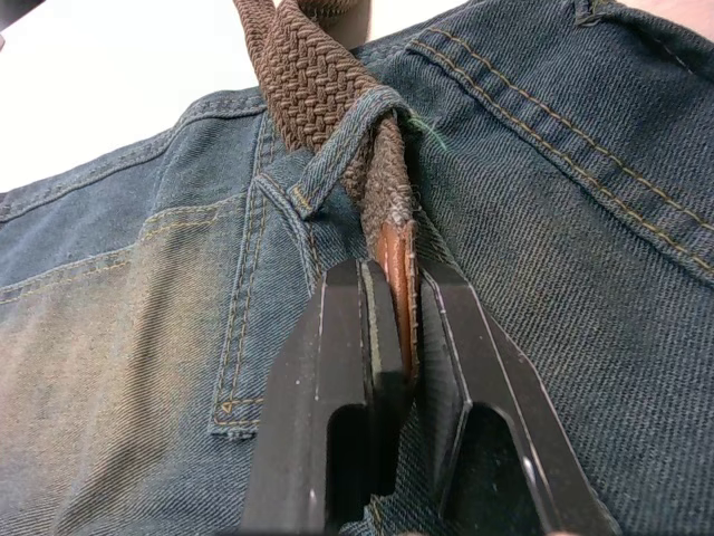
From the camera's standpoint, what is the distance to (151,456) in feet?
0.400

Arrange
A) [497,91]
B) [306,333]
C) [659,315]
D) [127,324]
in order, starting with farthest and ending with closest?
1. [127,324]
2. [497,91]
3. [659,315]
4. [306,333]

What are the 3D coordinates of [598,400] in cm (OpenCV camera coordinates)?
(4.8, 2.6, 8.5)

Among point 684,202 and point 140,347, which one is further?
point 140,347

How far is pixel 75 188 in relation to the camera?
0.751 feet

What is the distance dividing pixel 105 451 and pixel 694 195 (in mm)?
171

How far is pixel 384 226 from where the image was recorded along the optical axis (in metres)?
0.089

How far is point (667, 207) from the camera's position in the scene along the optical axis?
0.095 m

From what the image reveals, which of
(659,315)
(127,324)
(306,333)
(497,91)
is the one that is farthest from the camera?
(127,324)

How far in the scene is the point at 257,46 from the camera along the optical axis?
6.05 inches

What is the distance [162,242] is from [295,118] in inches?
2.94

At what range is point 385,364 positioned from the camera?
0.204ft

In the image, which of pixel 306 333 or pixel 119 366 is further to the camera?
pixel 119 366

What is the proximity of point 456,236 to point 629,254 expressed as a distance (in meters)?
0.038

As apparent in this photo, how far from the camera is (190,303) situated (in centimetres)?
14.6

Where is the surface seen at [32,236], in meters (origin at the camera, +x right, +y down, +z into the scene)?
(-0.173, -0.016, 0.235)

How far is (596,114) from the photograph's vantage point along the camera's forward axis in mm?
106

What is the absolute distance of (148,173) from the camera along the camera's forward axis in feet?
0.643

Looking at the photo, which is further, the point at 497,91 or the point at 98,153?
the point at 98,153

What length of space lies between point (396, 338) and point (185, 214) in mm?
126

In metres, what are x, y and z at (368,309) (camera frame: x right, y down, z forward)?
(0.002, 0.007, 0.071)

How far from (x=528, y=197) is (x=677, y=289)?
0.121 feet
